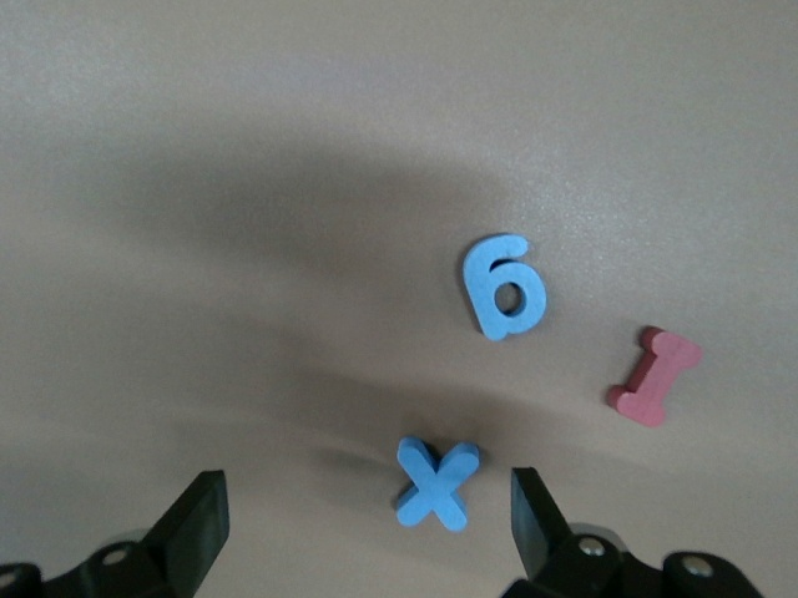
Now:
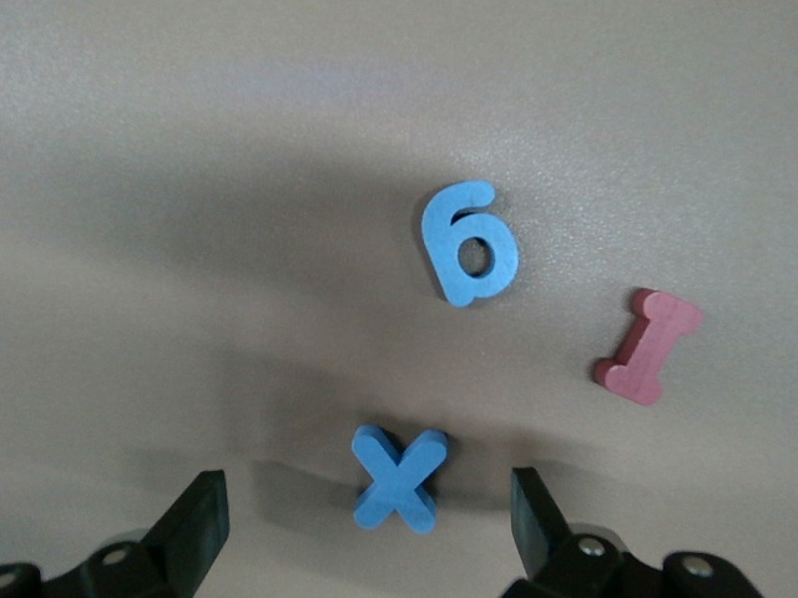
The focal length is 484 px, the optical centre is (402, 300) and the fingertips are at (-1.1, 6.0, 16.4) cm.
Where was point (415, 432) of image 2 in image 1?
[451, 444]
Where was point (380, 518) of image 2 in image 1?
[420, 517]
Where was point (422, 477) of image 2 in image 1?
[456, 484]
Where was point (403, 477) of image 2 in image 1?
[440, 483]
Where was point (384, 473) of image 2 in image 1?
[424, 479]
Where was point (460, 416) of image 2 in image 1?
[490, 432]
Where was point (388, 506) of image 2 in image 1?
[426, 507]
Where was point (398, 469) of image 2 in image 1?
[436, 476]
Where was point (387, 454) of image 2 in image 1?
[426, 462]
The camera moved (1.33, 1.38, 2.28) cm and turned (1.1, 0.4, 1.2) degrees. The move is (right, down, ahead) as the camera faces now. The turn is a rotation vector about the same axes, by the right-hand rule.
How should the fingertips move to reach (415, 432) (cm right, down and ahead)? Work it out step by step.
In image 1: (451, 444)
Lens distortion: small
Without the rotation = (451, 444) rotated by (-1.1, -0.4, -1.2) degrees = (451, 453)
Parallax in x = 451 - 415 = 36 px
Pixels from centre = 451 - 402 = 49 px
Depth = (focal length × move right - pixels from centre × move ahead) / parallax = (484 × 1.33 - 49 × 2.28) / 36 = (643.72 - 111.72) / 36 = 532 / 36 = 14.8 cm
Right of the camera = (x - centre x) × depth / focal length = (415 - 402) × 14.8 / 484 = 0.4 cm
Down from the camera = (y - centre y) × depth / focal length = (432 - 300) × 14.8 / 484 = 4.0 cm
From the fingertips = (right, down, depth) - fingertips = (0.4, 4.0, 14.8) - (-1.1, 6.0, 16.4) = (1.5, -2.0, -1.6) cm
Between the fingers? no
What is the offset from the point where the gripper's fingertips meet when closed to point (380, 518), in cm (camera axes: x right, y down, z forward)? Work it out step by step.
In image 1: (420, 517)
Lens distortion: small
Without the rotation = (420, 517) rotated by (-1.1, -0.4, -1.2) degrees = (421, 528)
Parallax in x = 421 - 380 = 41 px
Pixels from centre = 421 - 402 = 19 px
Depth = (focal length × move right - pixels from centre × move ahead) / parallax = (484 × 1.33 - 19 × 2.28) / 41 = (643.72 - 43.32) / 41 = 600.4 / 41 = 14.6 cm
Right of the camera = (x - centre x) × depth / focal length = (380 - 402) × 14.6 / 484 = -0.7 cm
Down from the camera = (y - centre y) × depth / focal length = (518 - 300) × 14.6 / 484 = 6.6 cm
From the fingertips = (right, down, depth) - fingertips = (-0.7, 6.6, 14.6) - (-1.1, 6.0, 16.4) = (0.4, 0.6, -1.8) cm
Between the fingers? yes
